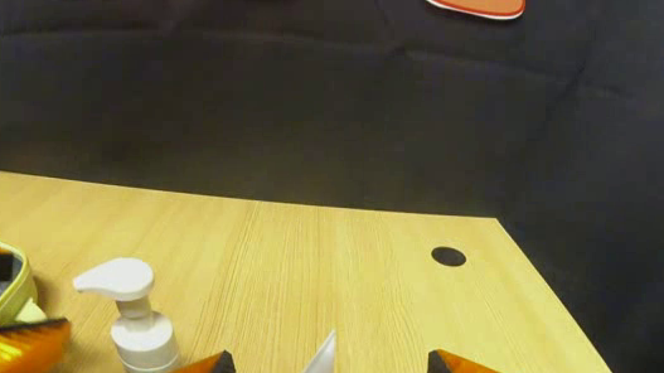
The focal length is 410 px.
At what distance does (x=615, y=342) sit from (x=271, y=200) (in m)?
0.762

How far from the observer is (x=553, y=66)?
510 mm

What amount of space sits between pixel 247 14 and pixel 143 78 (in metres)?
0.185

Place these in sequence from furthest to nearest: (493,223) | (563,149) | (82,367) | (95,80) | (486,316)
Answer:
(493,223) > (563,149) > (95,80) > (486,316) > (82,367)

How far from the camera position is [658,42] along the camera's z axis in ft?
1.532

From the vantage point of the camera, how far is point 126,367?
226 mm

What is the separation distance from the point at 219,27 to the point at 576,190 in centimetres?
64.7

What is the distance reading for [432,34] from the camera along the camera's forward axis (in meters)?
0.489

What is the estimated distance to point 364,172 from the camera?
0.618m

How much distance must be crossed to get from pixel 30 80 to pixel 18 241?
289mm

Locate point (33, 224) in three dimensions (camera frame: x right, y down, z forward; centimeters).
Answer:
(-45.0, 6.6, 48.9)

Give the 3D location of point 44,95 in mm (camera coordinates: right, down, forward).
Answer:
(-459, -166, 516)

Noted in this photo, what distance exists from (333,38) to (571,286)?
0.733 m

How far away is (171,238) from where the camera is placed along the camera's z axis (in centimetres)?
52.2

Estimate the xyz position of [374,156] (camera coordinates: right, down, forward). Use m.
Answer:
(0.064, -0.050, 0.602)

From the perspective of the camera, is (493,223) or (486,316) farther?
(493,223)

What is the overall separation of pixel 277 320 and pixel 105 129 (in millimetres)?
429

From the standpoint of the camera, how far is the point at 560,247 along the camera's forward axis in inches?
27.89

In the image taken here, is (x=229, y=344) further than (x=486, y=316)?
No

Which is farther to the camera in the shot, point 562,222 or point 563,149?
point 562,222

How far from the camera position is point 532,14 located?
0.467 metres

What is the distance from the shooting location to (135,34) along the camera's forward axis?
1.550ft

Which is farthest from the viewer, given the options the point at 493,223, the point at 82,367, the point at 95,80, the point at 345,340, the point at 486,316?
the point at 493,223
